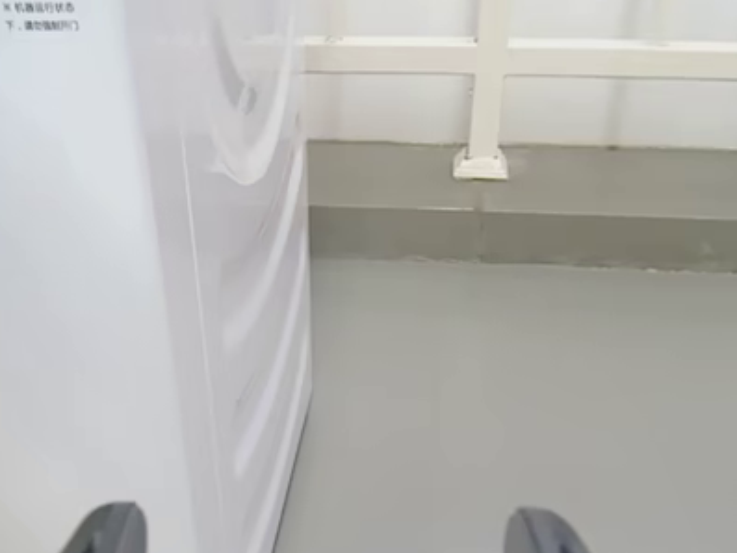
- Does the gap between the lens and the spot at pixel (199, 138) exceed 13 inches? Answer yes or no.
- Yes
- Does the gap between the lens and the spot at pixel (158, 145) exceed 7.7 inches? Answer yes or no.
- Yes
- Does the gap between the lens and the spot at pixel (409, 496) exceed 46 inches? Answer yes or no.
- No
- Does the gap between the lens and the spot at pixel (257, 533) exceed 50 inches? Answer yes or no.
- No
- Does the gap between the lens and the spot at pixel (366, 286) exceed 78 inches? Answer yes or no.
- No
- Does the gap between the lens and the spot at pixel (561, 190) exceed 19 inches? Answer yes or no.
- Yes
